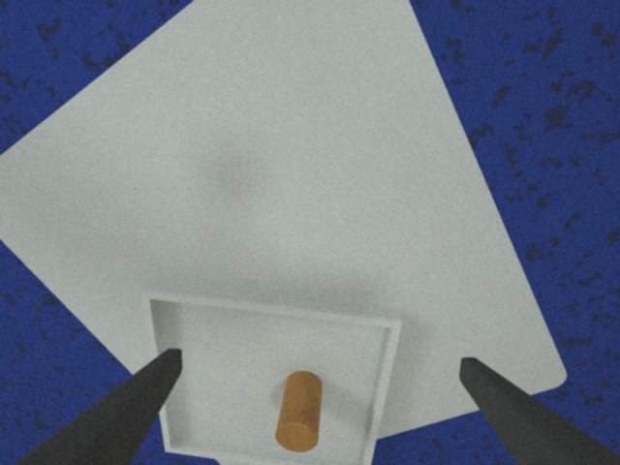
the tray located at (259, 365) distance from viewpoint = 0.305 meters
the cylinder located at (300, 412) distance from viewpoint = 0.266 meters
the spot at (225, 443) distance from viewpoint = 0.352 meters
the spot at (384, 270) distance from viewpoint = 0.260 meters
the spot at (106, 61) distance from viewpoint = 0.219 meters
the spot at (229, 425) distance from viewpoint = 0.341 meters
